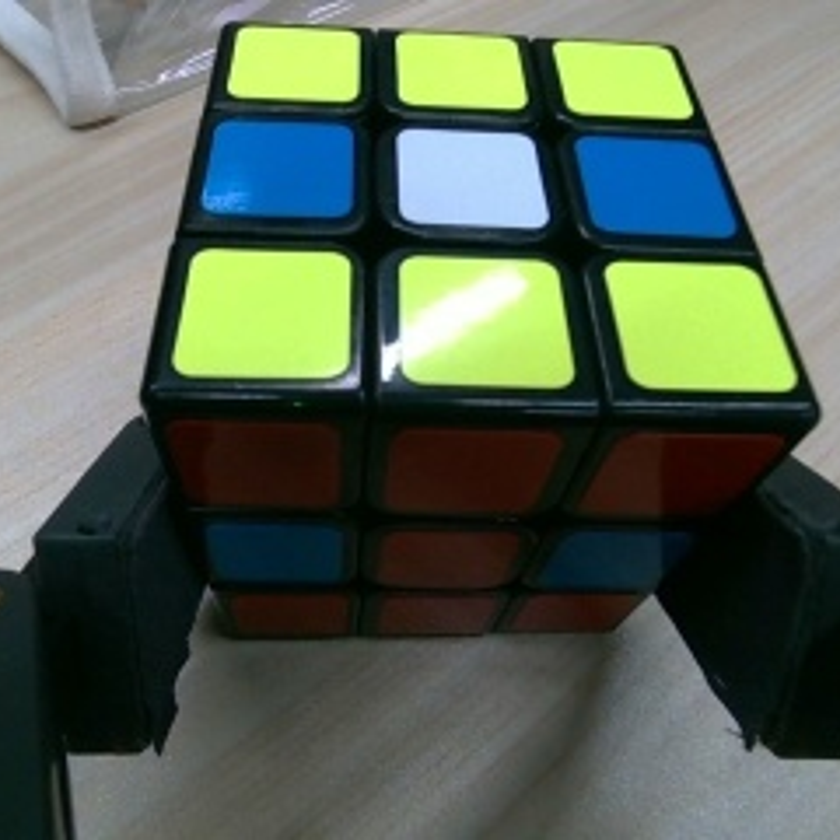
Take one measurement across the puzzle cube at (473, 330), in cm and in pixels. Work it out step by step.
True span ≈ 5.4 cm
Edge pixels: (155, 330), (789, 330)
Span in pixels = 789 - 155 = 634 px
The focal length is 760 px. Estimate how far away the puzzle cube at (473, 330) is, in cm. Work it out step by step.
Distance = focal length × true span / span in pixels = 760 × 5.4 / 634 = 6.5 cm
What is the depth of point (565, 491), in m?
0.07
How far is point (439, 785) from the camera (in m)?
0.10
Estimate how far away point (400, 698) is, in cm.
10.5
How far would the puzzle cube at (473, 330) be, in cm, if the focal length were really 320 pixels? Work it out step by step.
Distance = focal length × true span / span in pixels = 320 × 5.4 / 634 = 2.7 cm
